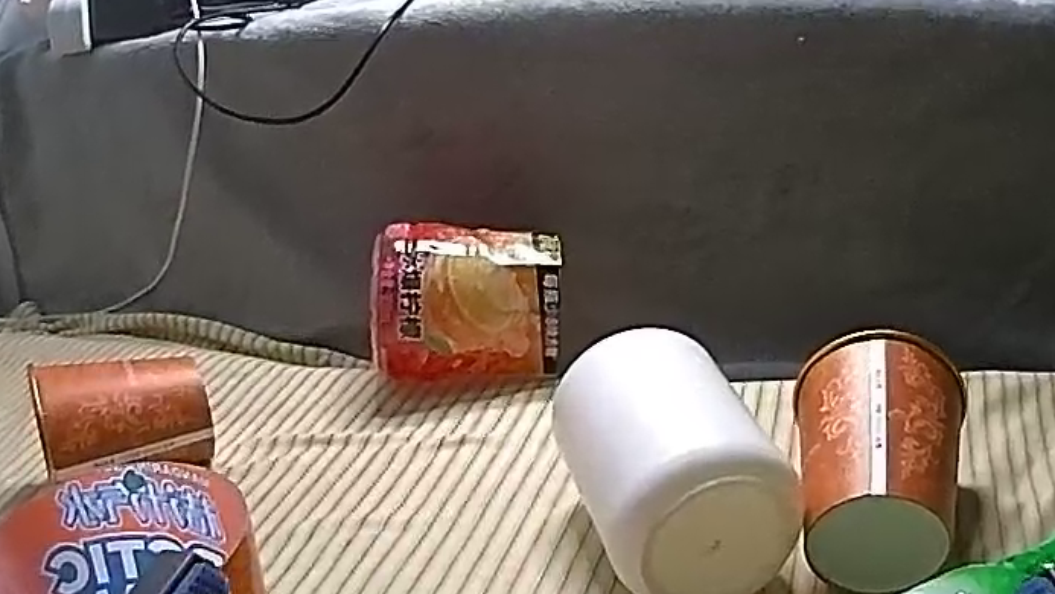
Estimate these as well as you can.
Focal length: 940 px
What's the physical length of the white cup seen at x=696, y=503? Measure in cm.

11.2

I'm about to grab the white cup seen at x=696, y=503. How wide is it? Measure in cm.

6.5

